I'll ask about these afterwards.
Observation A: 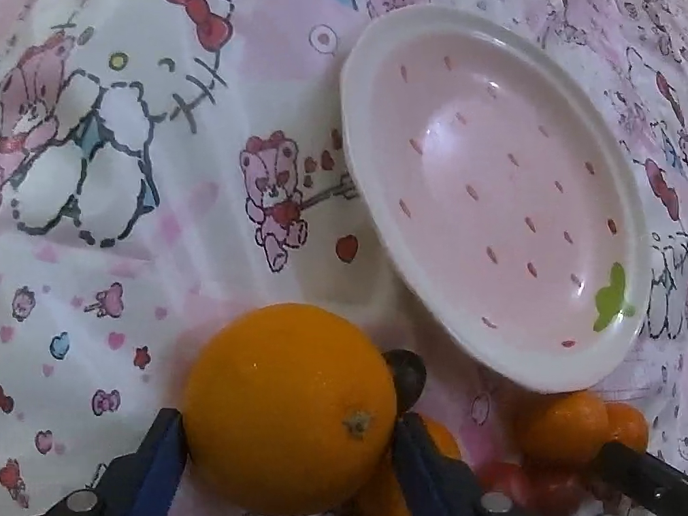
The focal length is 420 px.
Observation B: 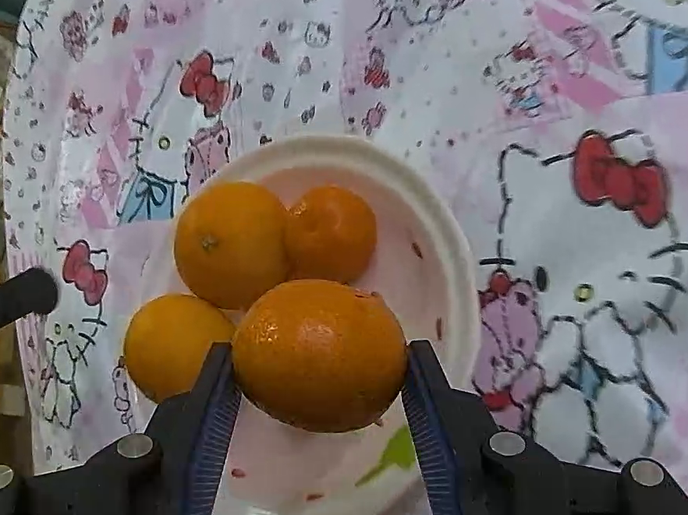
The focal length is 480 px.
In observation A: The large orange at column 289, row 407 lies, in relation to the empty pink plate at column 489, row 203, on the left side of it in the image.
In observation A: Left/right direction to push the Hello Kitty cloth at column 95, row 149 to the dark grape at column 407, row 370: right.
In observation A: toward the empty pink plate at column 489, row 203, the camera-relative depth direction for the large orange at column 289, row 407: farther
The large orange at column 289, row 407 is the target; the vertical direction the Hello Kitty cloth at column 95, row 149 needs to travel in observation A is down.
